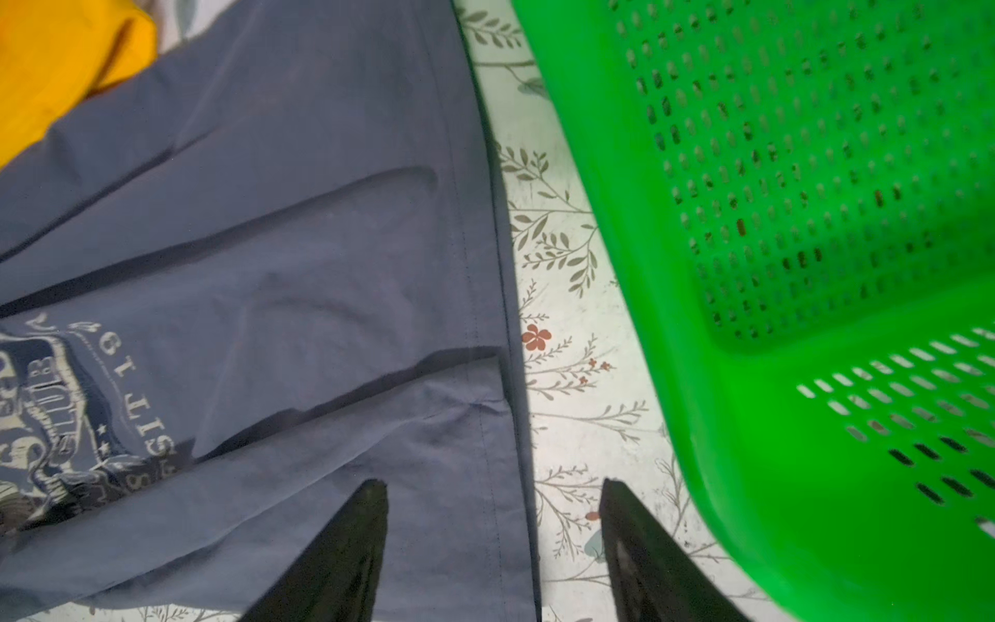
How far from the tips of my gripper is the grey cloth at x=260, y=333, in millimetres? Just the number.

177

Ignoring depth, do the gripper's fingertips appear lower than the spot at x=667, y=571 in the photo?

no

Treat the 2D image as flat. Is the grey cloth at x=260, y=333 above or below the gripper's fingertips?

above

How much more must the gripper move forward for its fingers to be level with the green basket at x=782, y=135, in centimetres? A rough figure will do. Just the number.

10

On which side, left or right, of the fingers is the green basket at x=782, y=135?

right

